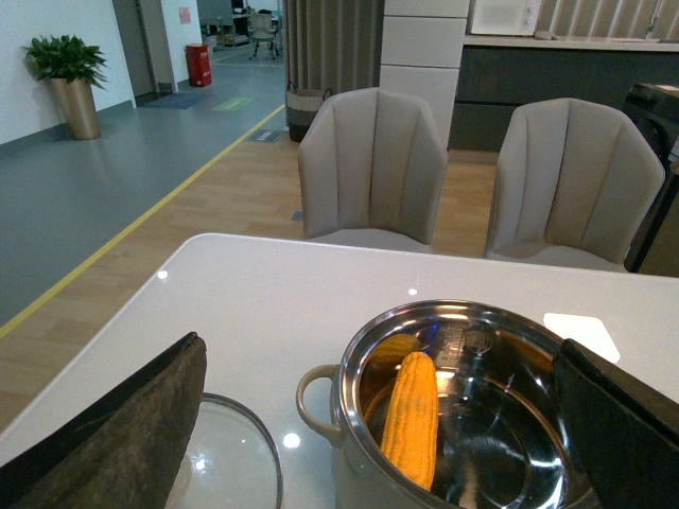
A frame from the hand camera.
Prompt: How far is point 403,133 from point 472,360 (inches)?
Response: Approx. 40.8 inches

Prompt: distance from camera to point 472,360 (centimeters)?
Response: Approx. 45.1 centimeters

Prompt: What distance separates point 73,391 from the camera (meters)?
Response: Approx. 0.529 meters

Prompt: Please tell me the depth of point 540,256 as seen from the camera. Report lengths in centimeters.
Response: Approx. 139.1 centimeters

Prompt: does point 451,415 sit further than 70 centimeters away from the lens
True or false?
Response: False

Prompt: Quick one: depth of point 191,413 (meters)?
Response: Approx. 0.092 meters

